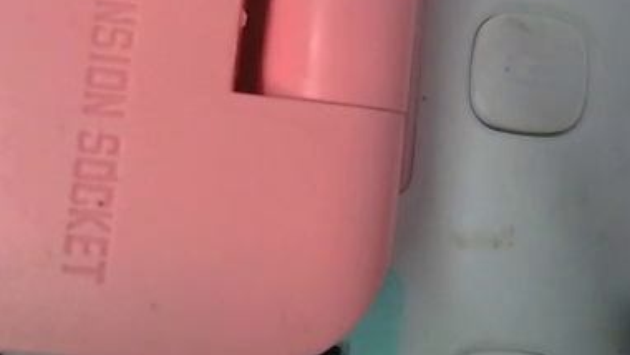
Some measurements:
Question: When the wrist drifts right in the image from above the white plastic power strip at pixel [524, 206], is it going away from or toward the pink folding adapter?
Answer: Away from.

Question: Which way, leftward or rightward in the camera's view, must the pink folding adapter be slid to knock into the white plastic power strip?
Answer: Rightward.

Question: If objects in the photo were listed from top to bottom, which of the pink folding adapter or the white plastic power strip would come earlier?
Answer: The pink folding adapter.

